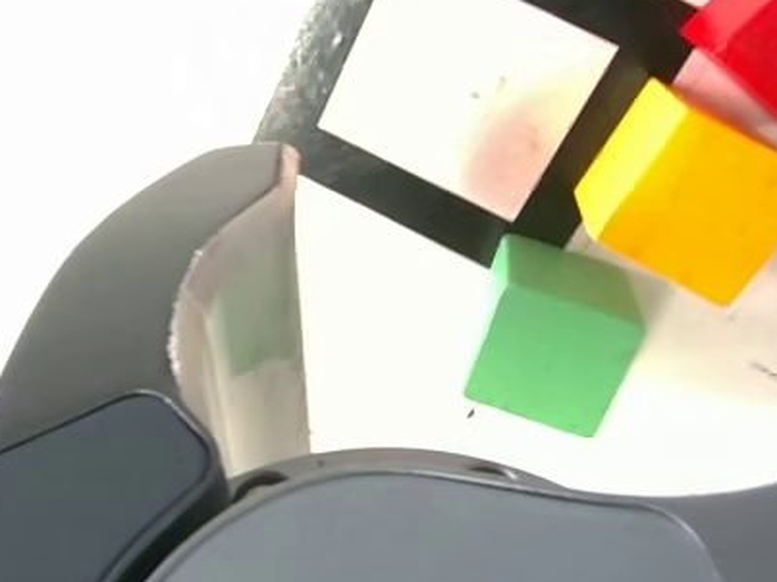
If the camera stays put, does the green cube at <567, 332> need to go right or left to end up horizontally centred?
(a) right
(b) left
(b)

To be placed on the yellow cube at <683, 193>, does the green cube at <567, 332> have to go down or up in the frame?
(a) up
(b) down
(a)

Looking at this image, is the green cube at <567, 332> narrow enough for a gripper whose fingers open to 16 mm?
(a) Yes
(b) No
(b)

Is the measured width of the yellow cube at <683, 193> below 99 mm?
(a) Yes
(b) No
(a)

